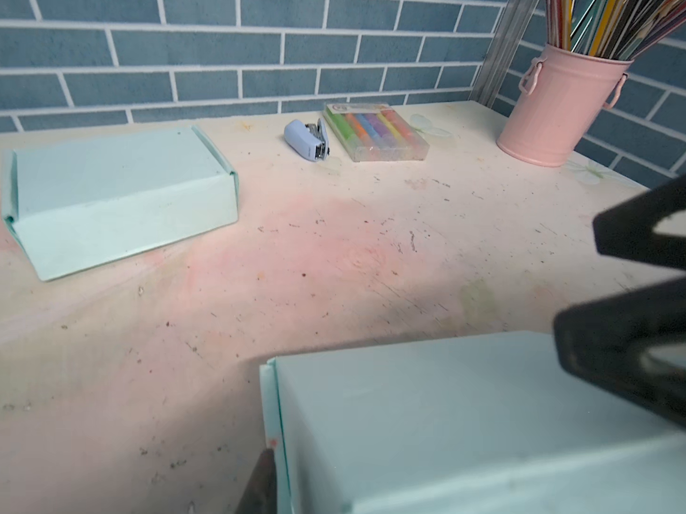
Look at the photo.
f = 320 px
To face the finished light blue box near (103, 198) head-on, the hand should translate 5in to the left and 1in up.
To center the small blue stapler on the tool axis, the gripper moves 1in to the right and 2in up.
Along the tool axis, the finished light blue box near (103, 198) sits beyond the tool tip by 6in.
